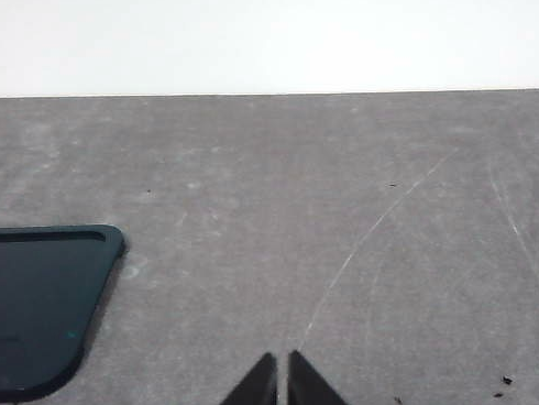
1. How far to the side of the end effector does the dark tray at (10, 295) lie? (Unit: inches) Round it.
Around 7 in to the left.
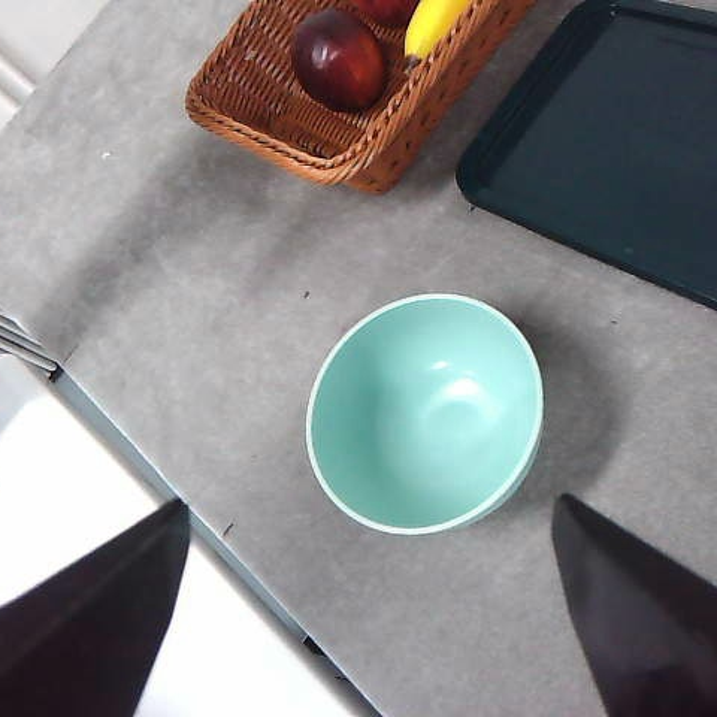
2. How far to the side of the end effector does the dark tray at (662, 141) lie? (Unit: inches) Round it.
Around 6 in to the right.
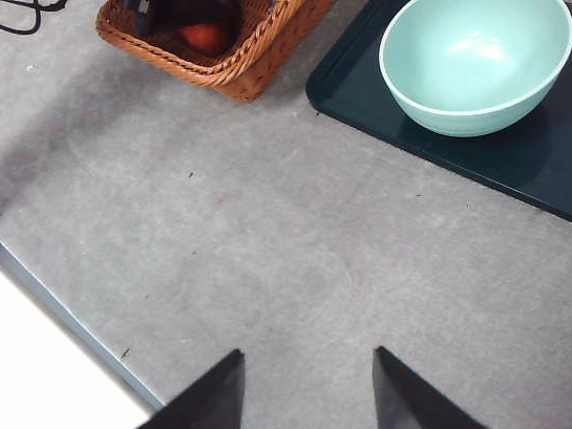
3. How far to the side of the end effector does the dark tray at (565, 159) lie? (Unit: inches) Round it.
Around 7 in to the right.
